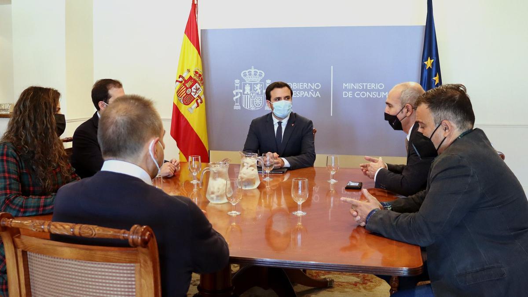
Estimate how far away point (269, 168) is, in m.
2.840
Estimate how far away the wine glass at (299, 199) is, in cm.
198.3
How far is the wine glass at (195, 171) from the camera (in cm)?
267.8
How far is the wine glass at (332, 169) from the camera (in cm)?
273.6
